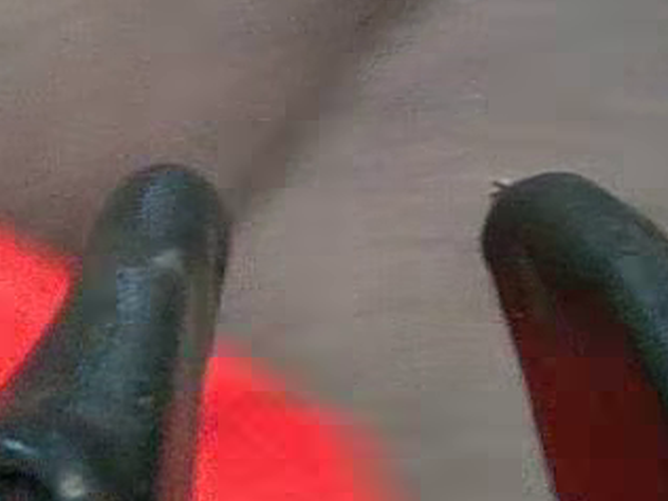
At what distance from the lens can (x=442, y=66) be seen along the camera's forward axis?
0.926 ft

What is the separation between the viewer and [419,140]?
26.9 centimetres

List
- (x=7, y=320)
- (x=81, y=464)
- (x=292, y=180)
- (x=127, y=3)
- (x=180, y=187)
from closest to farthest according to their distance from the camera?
1. (x=81, y=464)
2. (x=180, y=187)
3. (x=7, y=320)
4. (x=127, y=3)
5. (x=292, y=180)

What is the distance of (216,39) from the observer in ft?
0.76

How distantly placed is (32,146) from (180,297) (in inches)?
5.98

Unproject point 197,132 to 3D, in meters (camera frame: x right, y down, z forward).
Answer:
(-0.039, -0.034, 0.238)

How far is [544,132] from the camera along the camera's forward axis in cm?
26.6

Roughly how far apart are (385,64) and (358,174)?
44 millimetres

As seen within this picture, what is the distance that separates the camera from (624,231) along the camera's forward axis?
8.5cm

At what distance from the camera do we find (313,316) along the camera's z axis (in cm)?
24.9

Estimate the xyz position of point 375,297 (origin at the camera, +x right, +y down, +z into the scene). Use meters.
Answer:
(0.011, 0.013, 0.248)

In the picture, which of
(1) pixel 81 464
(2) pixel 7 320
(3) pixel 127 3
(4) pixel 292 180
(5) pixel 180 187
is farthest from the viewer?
(4) pixel 292 180

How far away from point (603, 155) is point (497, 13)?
0.212 ft

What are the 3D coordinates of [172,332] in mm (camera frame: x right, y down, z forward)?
(-13, 6, 67)

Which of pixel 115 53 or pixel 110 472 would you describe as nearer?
pixel 110 472

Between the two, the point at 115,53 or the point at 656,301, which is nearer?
the point at 656,301

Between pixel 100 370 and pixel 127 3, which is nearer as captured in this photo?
pixel 100 370

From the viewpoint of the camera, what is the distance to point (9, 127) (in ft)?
0.66

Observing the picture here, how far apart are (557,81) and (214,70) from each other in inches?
4.36

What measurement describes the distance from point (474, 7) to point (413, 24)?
0.072 ft

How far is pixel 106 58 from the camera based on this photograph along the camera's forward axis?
0.693ft

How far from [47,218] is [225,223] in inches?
5.38

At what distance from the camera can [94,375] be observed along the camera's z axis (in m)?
0.06
